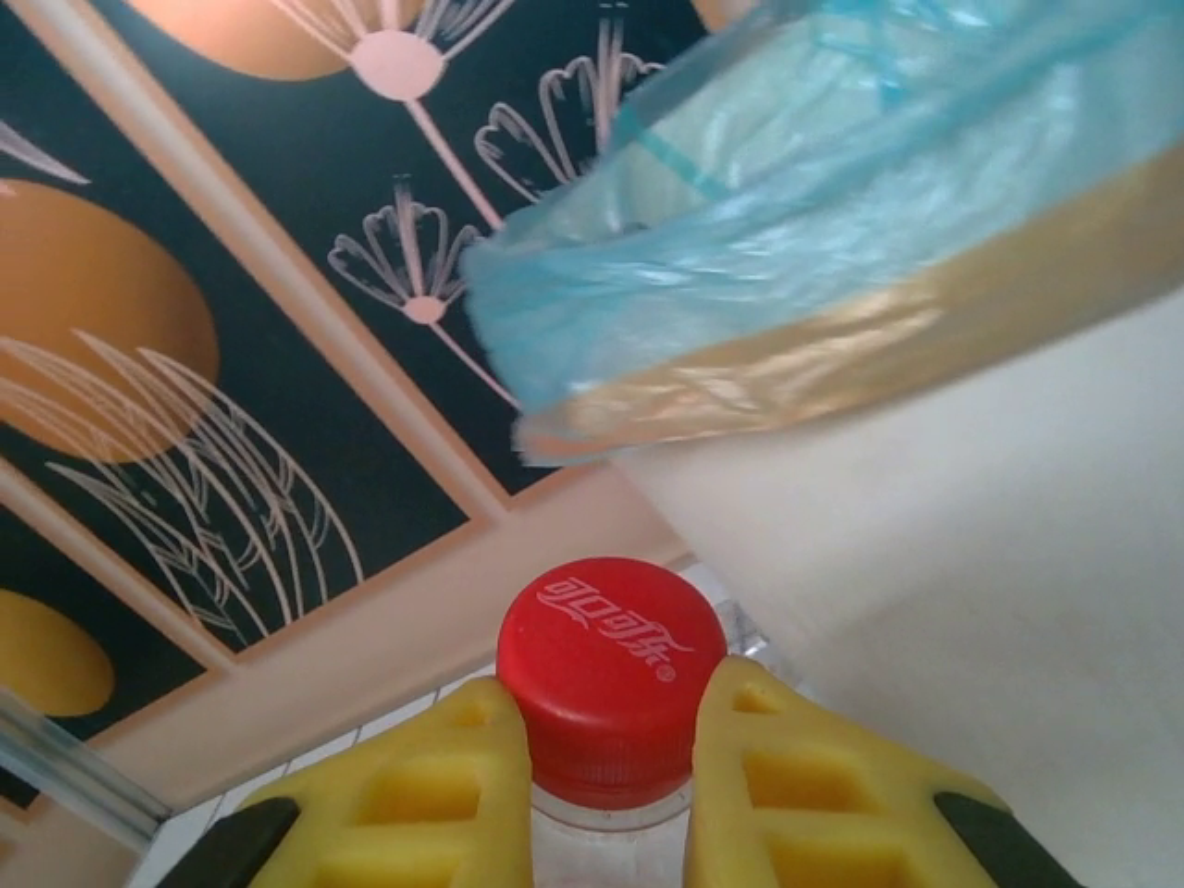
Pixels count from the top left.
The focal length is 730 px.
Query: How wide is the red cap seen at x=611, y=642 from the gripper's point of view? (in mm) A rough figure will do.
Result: 25 millimetres.
